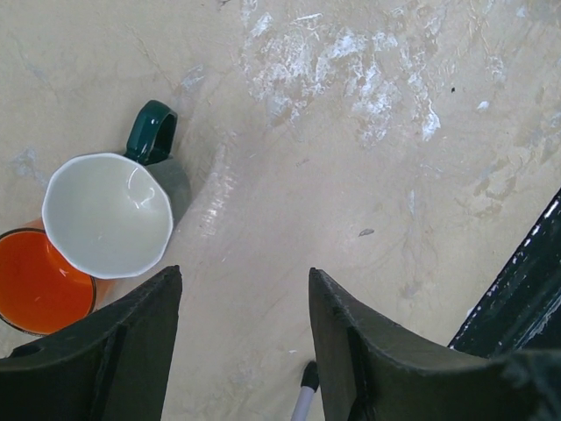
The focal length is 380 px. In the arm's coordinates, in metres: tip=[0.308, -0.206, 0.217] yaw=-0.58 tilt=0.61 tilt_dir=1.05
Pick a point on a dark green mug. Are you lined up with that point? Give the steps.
Dark green mug: pixel (110, 210)
Spot straight below the gripper: (263, 188)
Gap right in the image ≈ -0.102 m
Gap up in the image ≈ -0.001 m
Image right, in the arm's axes = (cos(yaw), sin(yaw)) = (cos(-0.58), sin(-0.58)) = (0.836, -0.548)
Image up, in the arm's axes = (-sin(yaw), cos(yaw)) = (0.548, 0.836)
Move = gap right × image right + gap up × image up = -0.102 × (0.836, -0.548) + (-0.001) × (0.548, 0.836) = (-0.086, 0.055) m
Goal = tip + move = (0.308, -0.206) + (-0.086, 0.055) = (0.222, -0.151) m
Distance to move = √((-0.086)² + 0.055²) = 0.102 m
Lined up (within 0.02 m)? 0.102 ≥ 0.02, so no
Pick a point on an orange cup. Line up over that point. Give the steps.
Orange cup: pixel (36, 282)
Spot straight below the gripper: (263, 188)
Gap right in the image ≈ -0.196 m
Gap up in the image ≈ -0.077 m
Image right, in the arm's axes = (cos(yaw), sin(yaw)) = (cos(-0.58), sin(-0.58)) = (0.836, -0.548)
Image up, in the arm's axes = (-sin(yaw), cos(yaw)) = (0.548, 0.836)
Move = gap right × image right + gap up × image up = -0.196 × (0.836, -0.548) + (-0.077) × (0.548, 0.836) = (-0.206, 0.043) m
Goal = tip + move = (0.308, -0.206) + (-0.206, 0.043) = (0.102, -0.163) m
Distance to move = √((-0.206)² + 0.043²) = 0.210 m
Lined up before moving (within 0.02 m)? 0.210 ≥ 0.02, so no
